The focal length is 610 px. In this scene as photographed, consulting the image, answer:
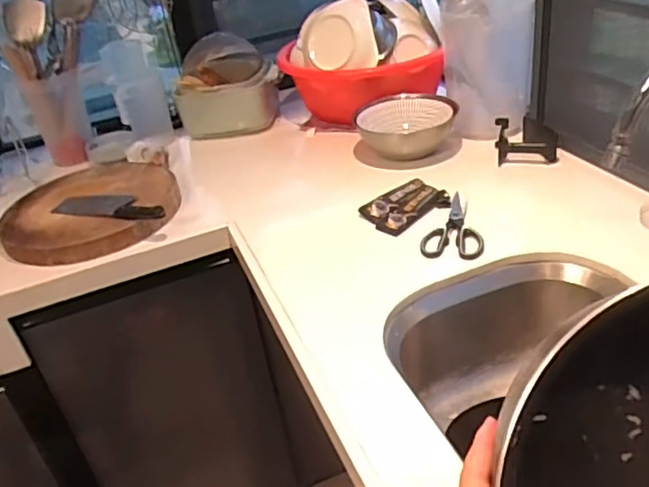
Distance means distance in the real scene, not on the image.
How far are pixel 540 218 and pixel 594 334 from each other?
2.504 ft

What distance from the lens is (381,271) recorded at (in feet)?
5.342

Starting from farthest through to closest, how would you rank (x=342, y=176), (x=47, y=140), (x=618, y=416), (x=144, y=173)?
(x=342, y=176) → (x=47, y=140) → (x=144, y=173) → (x=618, y=416)

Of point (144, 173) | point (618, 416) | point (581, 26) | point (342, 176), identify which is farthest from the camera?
point (342, 176)

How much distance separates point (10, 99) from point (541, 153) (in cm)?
130.7

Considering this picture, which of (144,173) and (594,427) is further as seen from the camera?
(144,173)

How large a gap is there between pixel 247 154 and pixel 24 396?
743 millimetres

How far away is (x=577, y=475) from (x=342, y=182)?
49.77 inches

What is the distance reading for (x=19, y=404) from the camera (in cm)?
119.3

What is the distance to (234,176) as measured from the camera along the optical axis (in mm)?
1558

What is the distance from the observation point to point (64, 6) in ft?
4.267

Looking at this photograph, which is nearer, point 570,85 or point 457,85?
point 570,85

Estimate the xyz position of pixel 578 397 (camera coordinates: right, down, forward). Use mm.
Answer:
(162, 98, 390)

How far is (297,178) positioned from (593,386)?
127.3 centimetres

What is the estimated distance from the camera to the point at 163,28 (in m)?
1.562

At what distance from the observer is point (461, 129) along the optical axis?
1.338m

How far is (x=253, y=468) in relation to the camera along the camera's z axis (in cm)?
159.6

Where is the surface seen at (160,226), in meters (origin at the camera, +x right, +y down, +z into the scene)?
(-0.312, -0.032, 1.161)

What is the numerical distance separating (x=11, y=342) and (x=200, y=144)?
0.626m

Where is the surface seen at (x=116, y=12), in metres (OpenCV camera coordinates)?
(-0.504, -0.560, 1.484)

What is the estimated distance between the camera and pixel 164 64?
1811mm

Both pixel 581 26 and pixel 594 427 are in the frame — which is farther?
pixel 581 26

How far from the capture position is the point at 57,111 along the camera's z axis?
4.651ft
